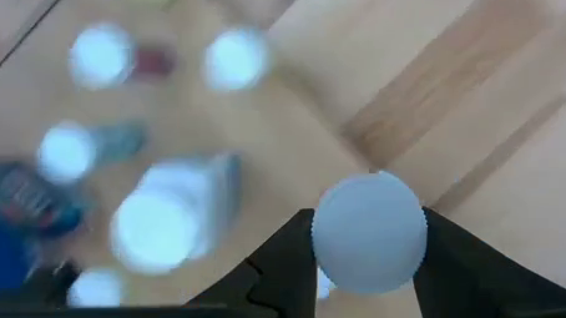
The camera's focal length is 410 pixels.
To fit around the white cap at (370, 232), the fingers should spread 0.025 metres.
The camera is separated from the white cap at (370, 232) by 0.089 metres.
